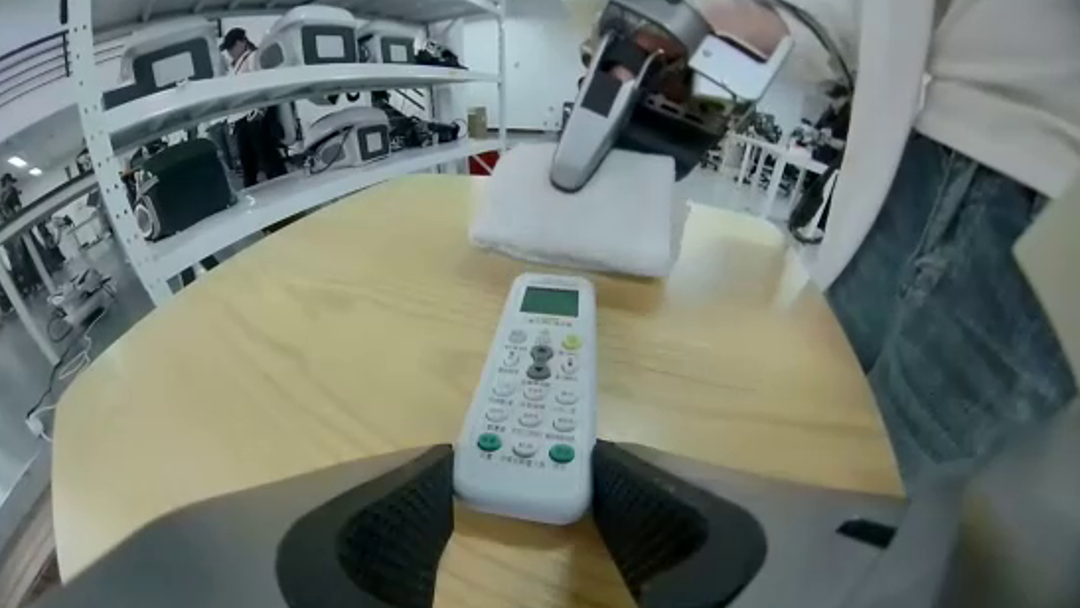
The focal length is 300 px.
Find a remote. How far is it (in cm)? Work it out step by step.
Pixel: (530, 389)
Endpoints: (477, 392), (597, 402)
Apparent span = √((597 - 477)² + (402 - 392)²) = 120 px
Physical span ≈ 4.4 cm
Depth = focal length · physical span / apparent span = 300 · 4.4 / 120 = 11.0 cm
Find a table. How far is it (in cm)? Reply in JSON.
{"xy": [273, 334], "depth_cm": 17.0}
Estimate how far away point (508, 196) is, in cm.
20.0
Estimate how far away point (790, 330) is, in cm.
16.0
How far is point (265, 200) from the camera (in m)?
0.761
